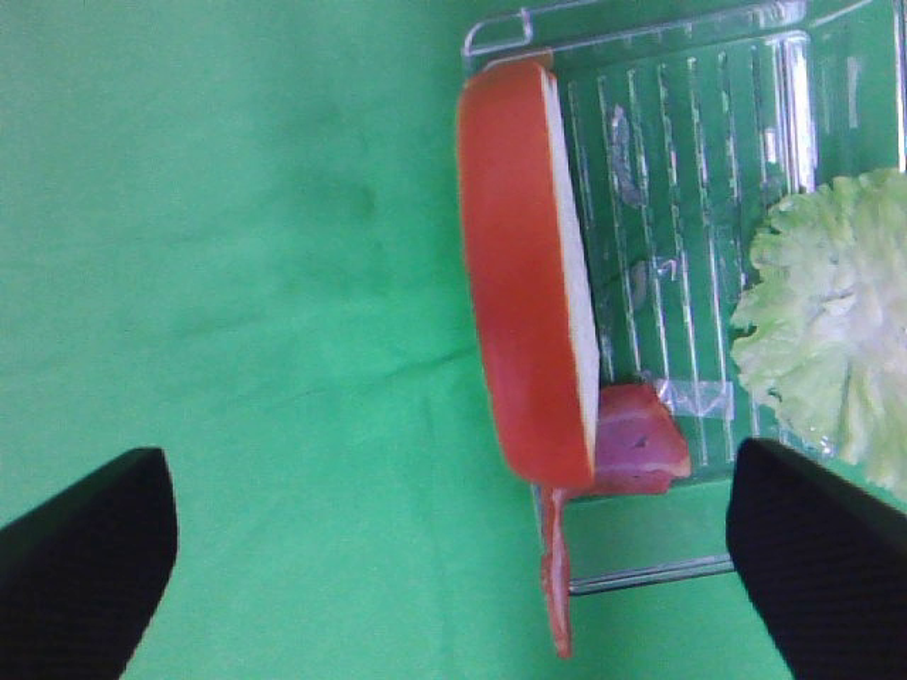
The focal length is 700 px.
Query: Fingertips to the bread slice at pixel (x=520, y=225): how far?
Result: About 5.6 cm
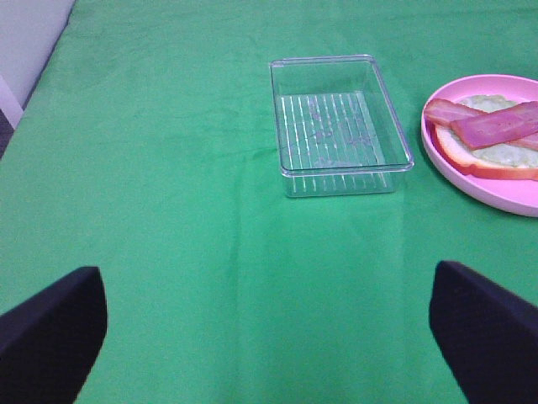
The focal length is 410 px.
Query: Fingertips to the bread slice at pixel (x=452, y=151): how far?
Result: About 39.8 cm
